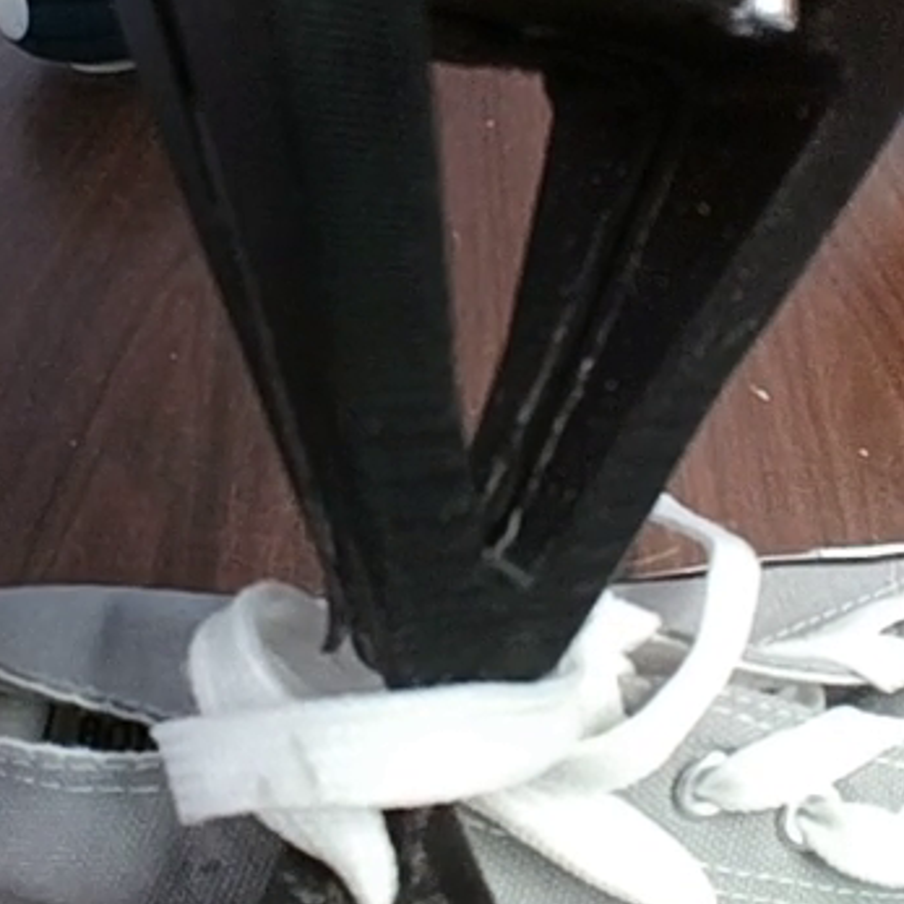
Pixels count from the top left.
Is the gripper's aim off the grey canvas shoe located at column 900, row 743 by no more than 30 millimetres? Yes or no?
No.

